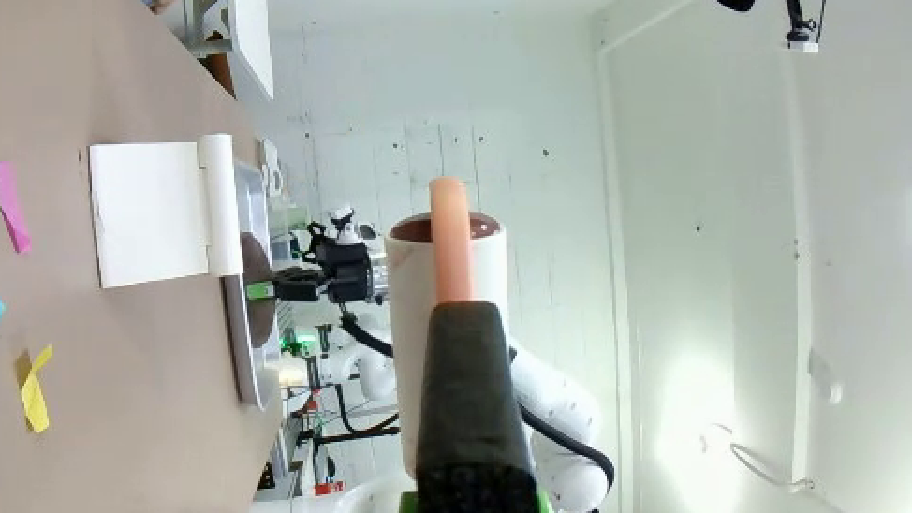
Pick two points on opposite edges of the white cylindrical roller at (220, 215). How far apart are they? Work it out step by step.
Physical span ≈ 10.7 cm
Opposite edges: (214, 135), (226, 276)
Span in pixels = sqrt((226 - 214)^2 + (276 - 135)^2) = 142 px
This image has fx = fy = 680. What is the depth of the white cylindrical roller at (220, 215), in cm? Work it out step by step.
Distance from the camera = focal length * physical span / span in pixels = 680 * 10.7 / 142 = 51.2 cm
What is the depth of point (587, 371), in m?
4.043
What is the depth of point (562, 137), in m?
3.944
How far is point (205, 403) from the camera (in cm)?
70.5
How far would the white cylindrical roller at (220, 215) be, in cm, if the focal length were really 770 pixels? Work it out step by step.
Distance from the camera = focal length * physical span / span in pixels = 770 * 10.7 / 142 = 58.0 cm
